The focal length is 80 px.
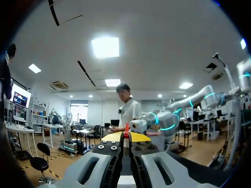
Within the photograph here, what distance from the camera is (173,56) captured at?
186.5 cm

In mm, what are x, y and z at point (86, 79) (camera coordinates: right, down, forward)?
(-1557, -670, 2884)

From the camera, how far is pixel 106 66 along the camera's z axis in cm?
231.7

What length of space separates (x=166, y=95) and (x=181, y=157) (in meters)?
4.751

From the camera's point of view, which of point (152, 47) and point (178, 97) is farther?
point (178, 97)

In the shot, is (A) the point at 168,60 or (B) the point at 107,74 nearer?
(A) the point at 168,60

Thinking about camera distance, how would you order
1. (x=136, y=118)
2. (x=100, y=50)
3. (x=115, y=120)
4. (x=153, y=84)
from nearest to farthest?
(x=136, y=118) < (x=100, y=50) < (x=153, y=84) < (x=115, y=120)

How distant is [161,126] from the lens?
48.0 centimetres

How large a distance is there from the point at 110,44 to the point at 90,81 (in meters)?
1.971

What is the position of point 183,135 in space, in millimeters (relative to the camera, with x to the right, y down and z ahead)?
(2835, 1928, 3148)

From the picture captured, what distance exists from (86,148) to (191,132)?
439.0 cm

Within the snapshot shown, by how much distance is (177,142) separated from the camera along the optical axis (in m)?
1.881

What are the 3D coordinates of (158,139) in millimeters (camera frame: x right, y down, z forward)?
(660, 911, 1525)

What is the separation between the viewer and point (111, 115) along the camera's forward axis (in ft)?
16.551

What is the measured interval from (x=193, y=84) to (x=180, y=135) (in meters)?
2.833

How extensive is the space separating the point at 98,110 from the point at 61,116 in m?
3.147

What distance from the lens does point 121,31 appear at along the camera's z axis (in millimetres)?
1237

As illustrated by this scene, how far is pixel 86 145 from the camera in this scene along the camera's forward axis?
239.4 centimetres

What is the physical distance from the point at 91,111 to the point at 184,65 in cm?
546.3

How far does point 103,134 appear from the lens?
14.127 ft

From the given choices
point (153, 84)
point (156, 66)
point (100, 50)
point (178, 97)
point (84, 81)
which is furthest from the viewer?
point (178, 97)

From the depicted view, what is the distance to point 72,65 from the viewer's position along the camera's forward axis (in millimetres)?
1971

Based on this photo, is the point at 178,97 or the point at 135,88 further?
the point at 178,97
